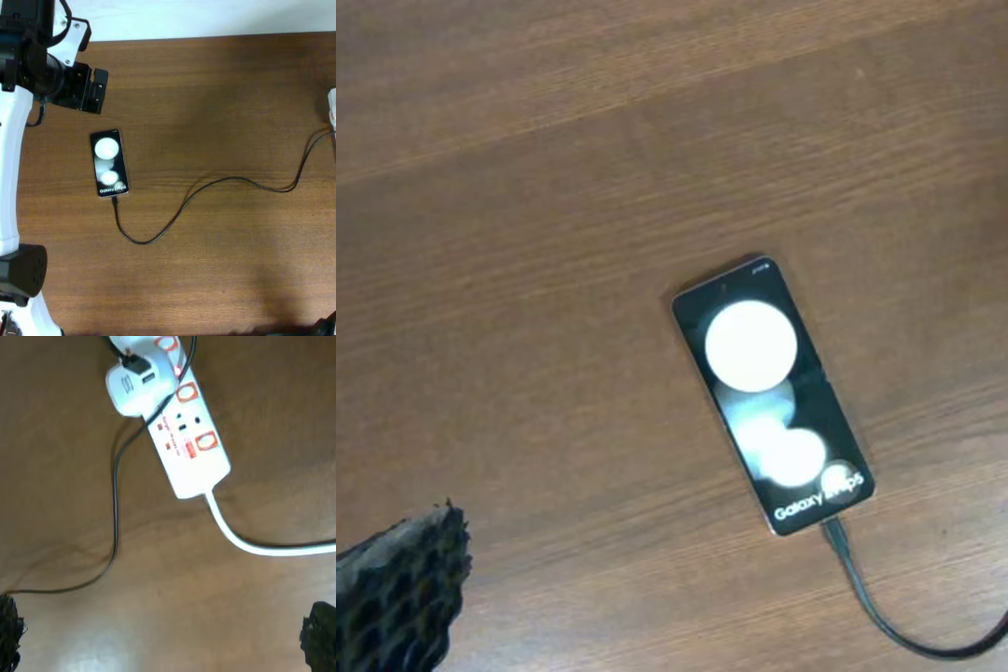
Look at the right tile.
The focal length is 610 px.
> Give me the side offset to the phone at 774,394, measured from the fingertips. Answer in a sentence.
For the fingers to line up with the phone at 774,394, the hand should shift 0.009 m to the right.
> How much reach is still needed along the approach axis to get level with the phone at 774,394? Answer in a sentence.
The phone at 774,394 lies ahead of the gripper tips, along the gripper axis, by 0.254 m.
